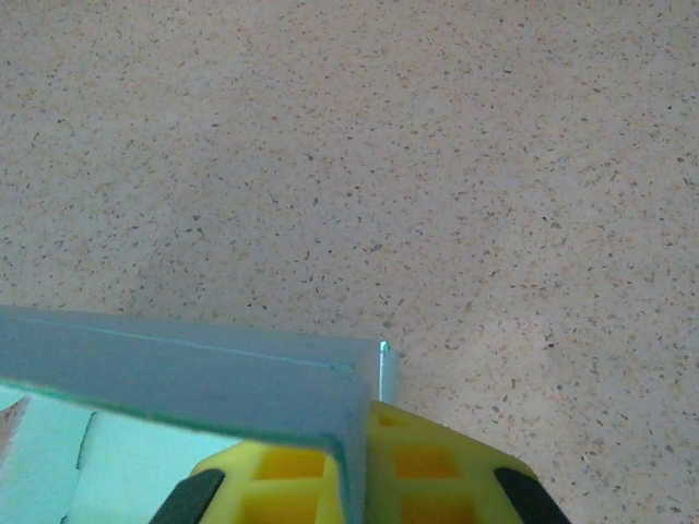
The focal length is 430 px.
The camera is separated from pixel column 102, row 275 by 9.6 inches.
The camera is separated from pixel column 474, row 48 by 11.7 inches.
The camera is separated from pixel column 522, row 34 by 11.8 inches.
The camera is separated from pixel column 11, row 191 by 10.7 inches.
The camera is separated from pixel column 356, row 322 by 8.8 inches.
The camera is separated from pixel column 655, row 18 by 11.7 inches.
